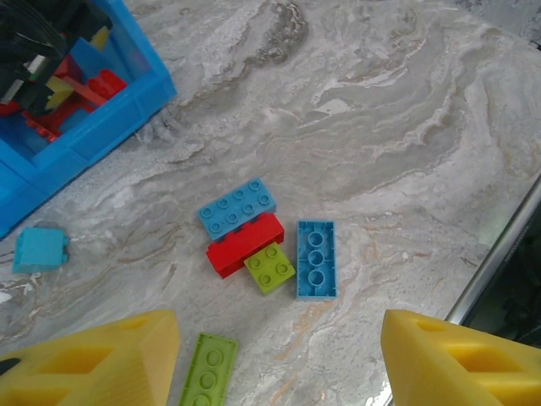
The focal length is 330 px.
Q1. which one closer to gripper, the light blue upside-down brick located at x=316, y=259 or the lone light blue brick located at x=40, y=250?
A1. The light blue upside-down brick, it's closer.

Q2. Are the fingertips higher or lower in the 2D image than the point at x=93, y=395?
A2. In the 2D image, the fingertips appear higher than the point at x=93, y=395.

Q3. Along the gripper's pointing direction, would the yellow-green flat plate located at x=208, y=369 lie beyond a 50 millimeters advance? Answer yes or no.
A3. Yes.

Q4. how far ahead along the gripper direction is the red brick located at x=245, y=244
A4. 156 millimeters forward.

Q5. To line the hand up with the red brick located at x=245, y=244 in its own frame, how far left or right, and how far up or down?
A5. The sideways and vertical offset from the gripper's axis to the red brick located at x=245, y=244 is 26 millimeters left and 72 millimeters down.

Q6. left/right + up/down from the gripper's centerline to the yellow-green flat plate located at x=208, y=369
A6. 53 millimeters left and 149 millimeters down in the tool frame.

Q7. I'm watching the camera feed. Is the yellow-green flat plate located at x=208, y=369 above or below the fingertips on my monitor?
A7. The yellow-green flat plate located at x=208, y=369 appears below the fingertips in the photo.

